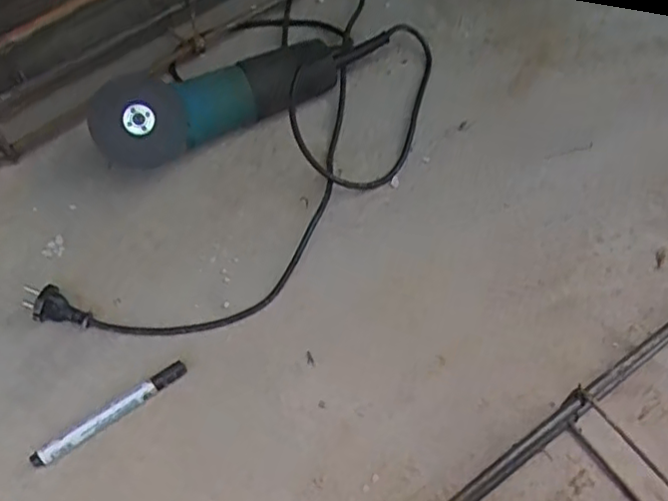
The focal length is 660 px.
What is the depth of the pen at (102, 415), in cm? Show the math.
Edge pixels: (32, 464), (186, 366)
Physical size parallel to the image plane: about 15.8 cm
Apparent size = sqrt((186 - 32)^2 + (464 - 366)^2) = 183 px
Depth = focal length * physical size / apparent size = 660 * 15.8 / 183 = 57.0 cm
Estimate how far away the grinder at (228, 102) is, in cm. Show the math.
Edge pixels: (87, 126), (336, 81)
Physical size parallel to the image plane: about 27.0 cm
Apparent size = sqrt((336 - 87)^2 + (126 - 81)^2) = 253 px
Depth = focal length * physical size / apparent size = 660 * 27.0 / 253 = 70.4 cm
